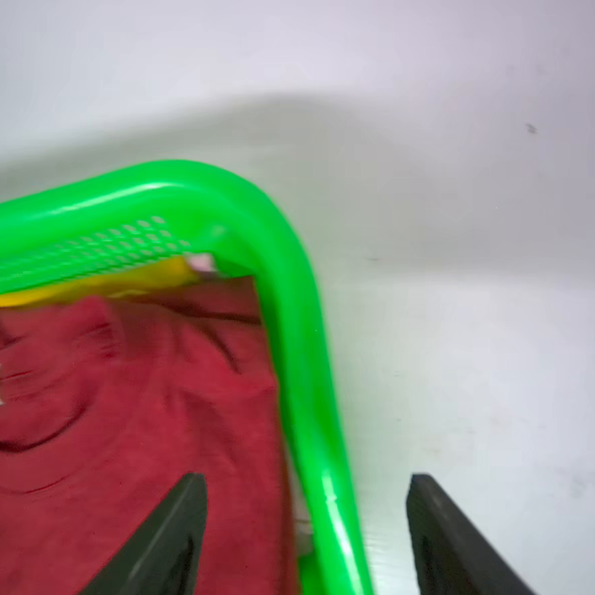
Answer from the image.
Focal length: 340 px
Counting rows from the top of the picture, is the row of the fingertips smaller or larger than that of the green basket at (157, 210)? The row number is larger for the fingertips.
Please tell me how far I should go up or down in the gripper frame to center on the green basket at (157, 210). It's 2.1 in up in the gripper's frame.
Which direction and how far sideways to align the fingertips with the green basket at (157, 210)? My estimate is 2.5 in to the left.
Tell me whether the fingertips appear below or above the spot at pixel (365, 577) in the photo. The fingertips appear above the spot at pixel (365, 577) in the photo.
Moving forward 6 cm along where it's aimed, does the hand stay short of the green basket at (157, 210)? Yes.
